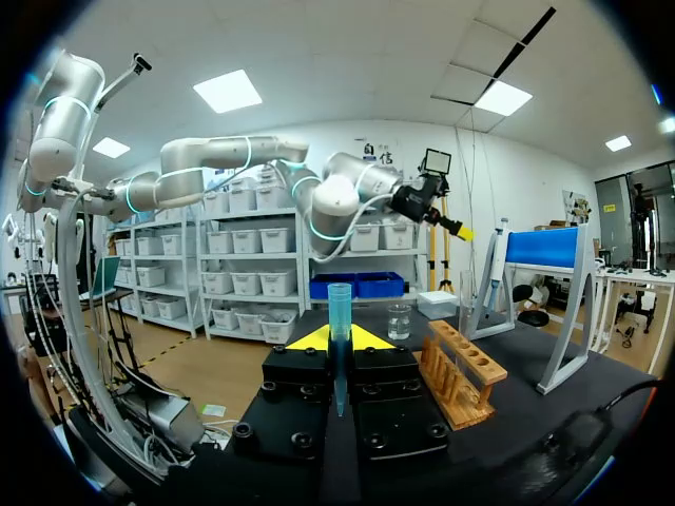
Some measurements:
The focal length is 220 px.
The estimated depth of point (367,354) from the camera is 0.3ft.
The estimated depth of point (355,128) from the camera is 8.4ft.
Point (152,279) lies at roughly 7.0ft from the camera.
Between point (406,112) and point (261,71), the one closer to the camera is point (261,71).
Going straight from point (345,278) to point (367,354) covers 7.7ft.
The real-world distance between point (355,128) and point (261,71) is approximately 4.7ft.
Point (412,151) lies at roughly 8.3ft from the camera.
